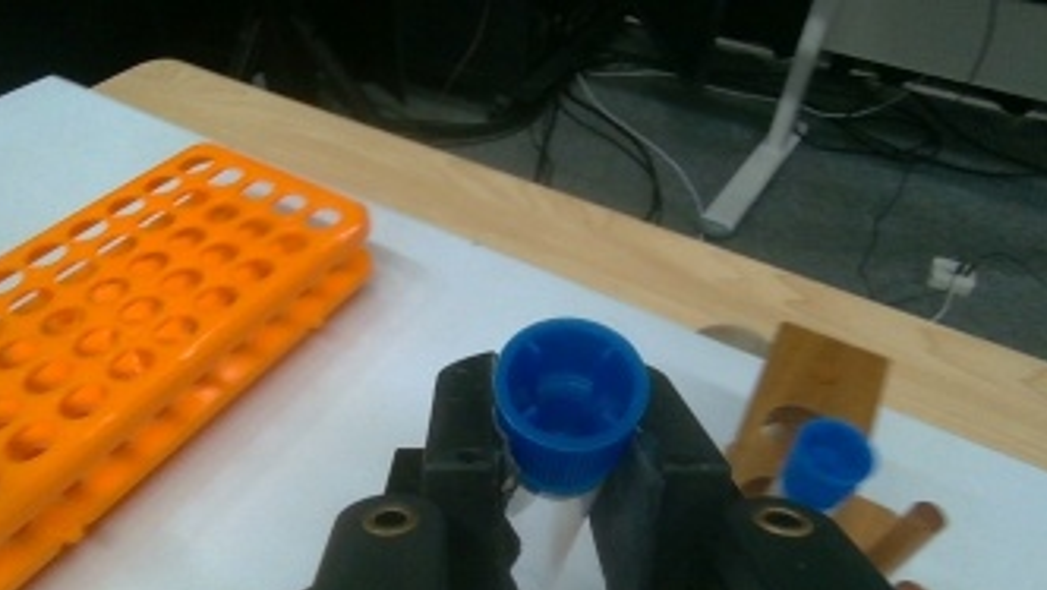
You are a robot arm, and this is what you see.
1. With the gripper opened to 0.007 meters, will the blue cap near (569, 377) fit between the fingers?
No.
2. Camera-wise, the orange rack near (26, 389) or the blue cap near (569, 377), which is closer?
The blue cap.
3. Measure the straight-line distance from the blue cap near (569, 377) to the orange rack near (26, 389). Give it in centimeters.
25.2 centimeters.
